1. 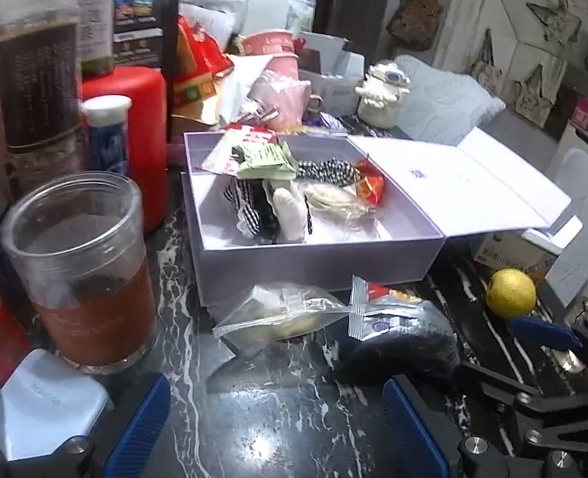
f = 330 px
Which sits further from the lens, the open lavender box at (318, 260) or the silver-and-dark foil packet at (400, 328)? The open lavender box, I'd say.
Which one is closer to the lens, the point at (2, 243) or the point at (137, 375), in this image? The point at (2, 243), it seems.
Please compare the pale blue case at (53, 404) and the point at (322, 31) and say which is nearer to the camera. Looks like the pale blue case at (53, 404).
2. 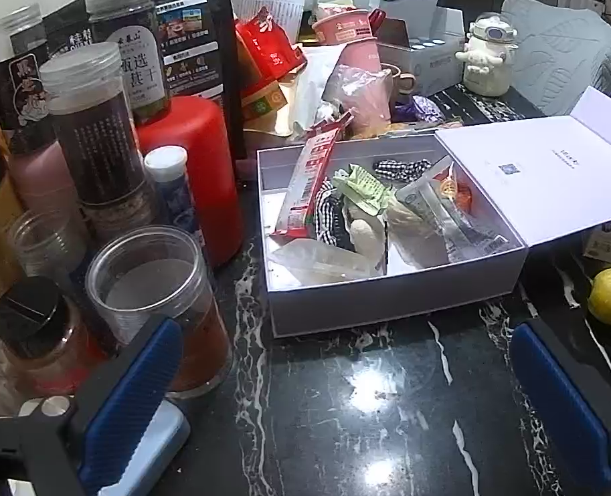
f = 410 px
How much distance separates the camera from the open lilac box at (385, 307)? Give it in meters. It's 0.336 m away.
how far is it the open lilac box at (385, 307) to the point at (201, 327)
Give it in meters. About 0.152 m.
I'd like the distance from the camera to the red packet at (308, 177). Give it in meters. Somewhere near 0.424 m.
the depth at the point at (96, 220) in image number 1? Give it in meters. 0.172 m from the camera.
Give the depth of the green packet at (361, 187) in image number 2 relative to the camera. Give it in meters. I'd estimate 0.387 m.
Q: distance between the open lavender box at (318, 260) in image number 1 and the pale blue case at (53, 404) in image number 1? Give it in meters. About 0.213 m apart.
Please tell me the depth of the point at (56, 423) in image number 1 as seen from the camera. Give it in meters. It's about 0.127 m away.
